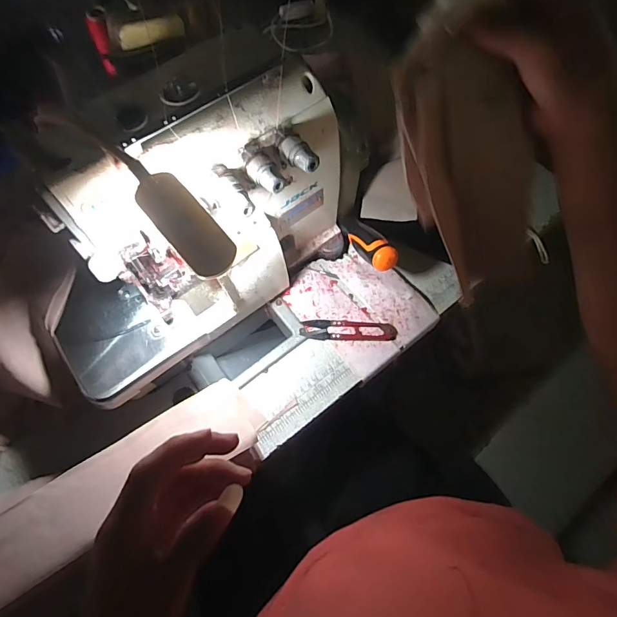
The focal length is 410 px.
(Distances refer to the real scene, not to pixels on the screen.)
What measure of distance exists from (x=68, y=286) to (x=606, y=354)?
45.0 centimetres

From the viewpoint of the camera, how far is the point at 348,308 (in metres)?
0.48

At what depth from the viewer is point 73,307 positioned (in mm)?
372

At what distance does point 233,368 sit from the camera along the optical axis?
1.717 ft

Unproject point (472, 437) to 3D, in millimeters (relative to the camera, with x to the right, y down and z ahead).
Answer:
(436, 342, 1141)

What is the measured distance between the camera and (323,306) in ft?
1.58

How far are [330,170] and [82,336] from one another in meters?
0.28

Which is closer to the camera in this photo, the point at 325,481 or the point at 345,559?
the point at 345,559

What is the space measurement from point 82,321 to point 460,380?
1.03 meters

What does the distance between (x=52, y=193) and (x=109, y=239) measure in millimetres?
51

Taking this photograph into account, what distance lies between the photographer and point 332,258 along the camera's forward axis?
514 mm

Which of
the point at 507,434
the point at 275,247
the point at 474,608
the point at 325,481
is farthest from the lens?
the point at 507,434

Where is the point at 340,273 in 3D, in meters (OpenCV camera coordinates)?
(0.037, -0.043, 0.493)

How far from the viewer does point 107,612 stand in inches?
8.18

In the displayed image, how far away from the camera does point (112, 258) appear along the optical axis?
0.31m

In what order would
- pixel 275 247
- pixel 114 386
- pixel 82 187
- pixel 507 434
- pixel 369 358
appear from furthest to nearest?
pixel 507 434 → pixel 369 358 → pixel 275 247 → pixel 114 386 → pixel 82 187

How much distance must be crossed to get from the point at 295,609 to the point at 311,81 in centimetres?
48.2

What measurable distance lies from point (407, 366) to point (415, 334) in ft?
2.46

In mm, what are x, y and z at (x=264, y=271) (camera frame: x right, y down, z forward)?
(-45, -38, 416)

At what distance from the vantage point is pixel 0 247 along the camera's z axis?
376mm

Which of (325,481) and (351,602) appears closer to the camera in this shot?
(351,602)

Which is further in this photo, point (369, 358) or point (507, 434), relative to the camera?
point (507, 434)

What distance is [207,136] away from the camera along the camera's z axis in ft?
0.99
